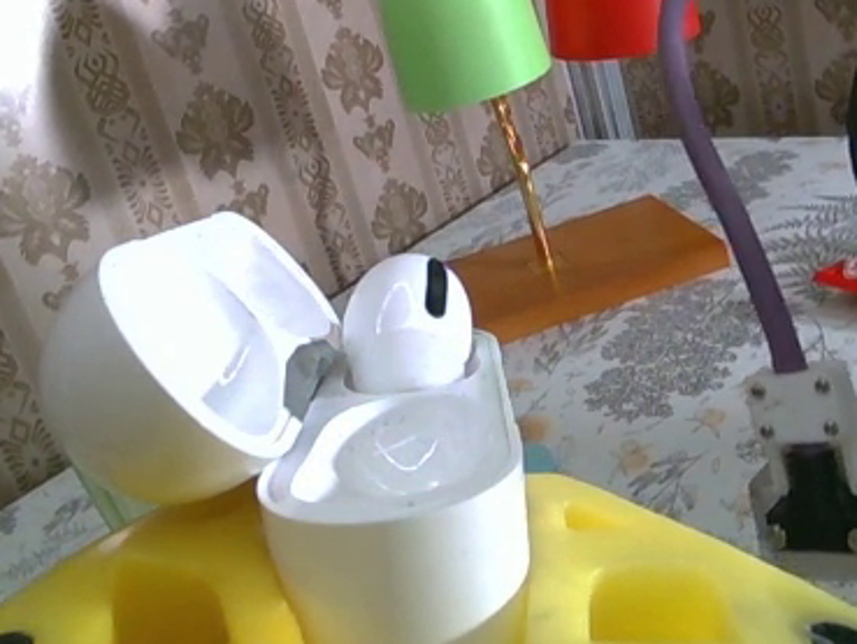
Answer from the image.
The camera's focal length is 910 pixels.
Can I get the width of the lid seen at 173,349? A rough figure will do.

About 20 millimeters.

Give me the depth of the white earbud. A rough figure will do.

About 84 millimeters.

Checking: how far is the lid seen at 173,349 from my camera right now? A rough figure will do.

About 69 millimeters.

